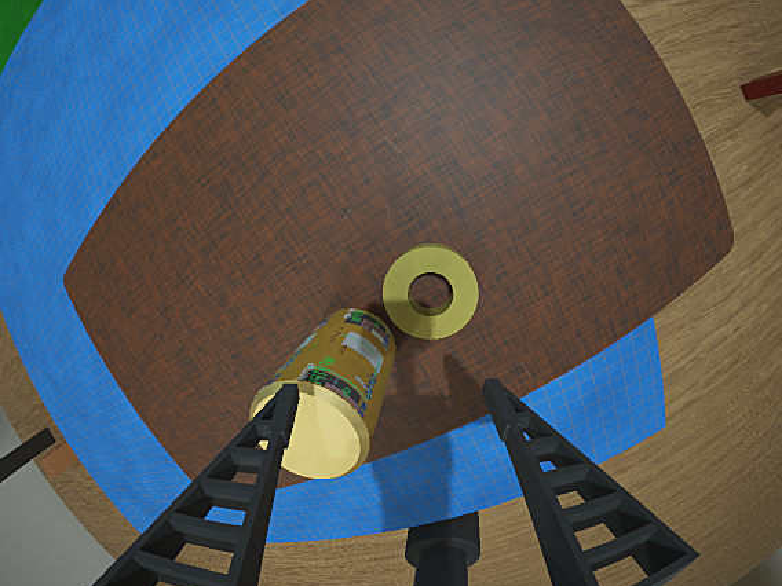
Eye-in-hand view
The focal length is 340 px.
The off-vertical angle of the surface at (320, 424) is 90°.
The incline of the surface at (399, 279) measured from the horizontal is 0°.
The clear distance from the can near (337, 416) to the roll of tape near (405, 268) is 1.0 cm.
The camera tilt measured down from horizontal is 73°.
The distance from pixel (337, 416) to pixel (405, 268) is 11.6 cm.
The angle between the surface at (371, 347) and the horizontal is 90°.
